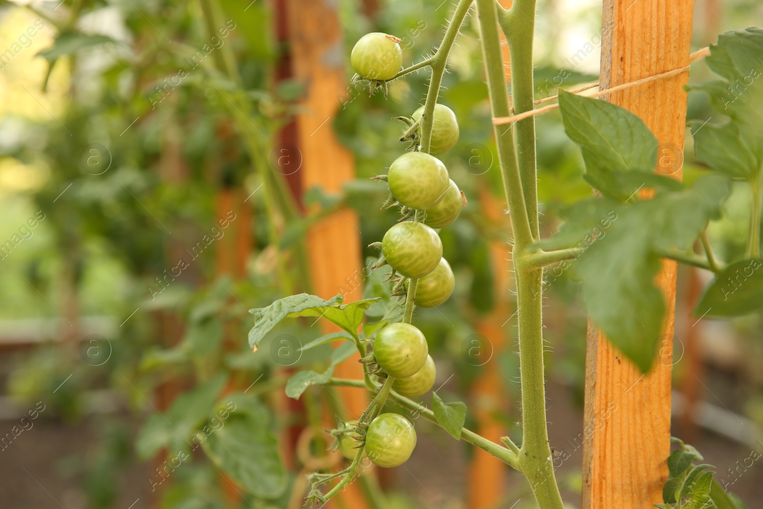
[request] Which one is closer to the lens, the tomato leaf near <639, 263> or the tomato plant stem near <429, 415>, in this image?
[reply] The tomato leaf
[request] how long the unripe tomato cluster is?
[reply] 18 centimeters
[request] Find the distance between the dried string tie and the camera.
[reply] 39 centimeters
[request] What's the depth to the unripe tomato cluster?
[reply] 35 centimeters
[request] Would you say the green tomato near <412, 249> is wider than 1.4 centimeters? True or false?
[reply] True
